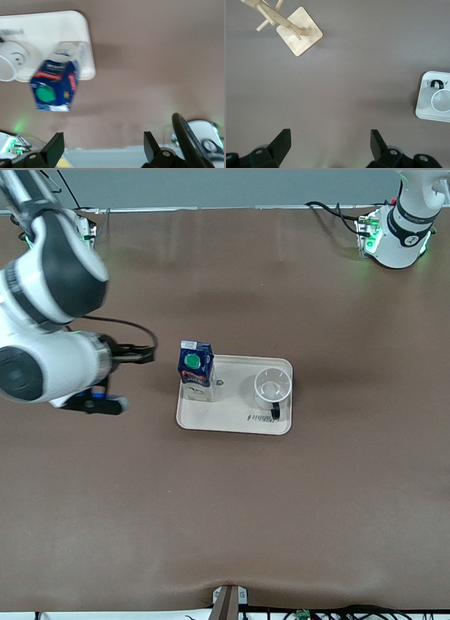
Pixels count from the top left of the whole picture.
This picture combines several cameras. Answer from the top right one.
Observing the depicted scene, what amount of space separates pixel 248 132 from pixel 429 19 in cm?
102.8

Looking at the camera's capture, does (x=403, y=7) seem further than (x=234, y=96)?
No

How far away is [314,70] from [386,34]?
0.361 metres

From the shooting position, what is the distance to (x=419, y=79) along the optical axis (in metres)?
0.611

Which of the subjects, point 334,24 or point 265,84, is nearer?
point 334,24

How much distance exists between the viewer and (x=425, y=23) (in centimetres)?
57.5

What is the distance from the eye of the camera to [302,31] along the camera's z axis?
23.97 inches

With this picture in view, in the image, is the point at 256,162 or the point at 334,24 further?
the point at 334,24

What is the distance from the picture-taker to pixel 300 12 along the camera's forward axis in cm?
60.1

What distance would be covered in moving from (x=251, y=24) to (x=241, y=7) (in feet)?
0.267

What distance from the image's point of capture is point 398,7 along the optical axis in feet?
1.885

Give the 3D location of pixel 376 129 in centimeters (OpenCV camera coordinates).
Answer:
(18.3, 21.2, 66.0)

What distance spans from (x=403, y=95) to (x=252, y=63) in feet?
2.435

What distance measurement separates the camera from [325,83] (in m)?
0.649

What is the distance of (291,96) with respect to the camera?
2.203 ft

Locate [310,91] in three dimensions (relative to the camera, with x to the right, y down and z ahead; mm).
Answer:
(-137, 29, 660)

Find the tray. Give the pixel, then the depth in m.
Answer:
[427, 109], 0.619 m

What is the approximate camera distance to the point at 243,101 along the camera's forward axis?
697mm
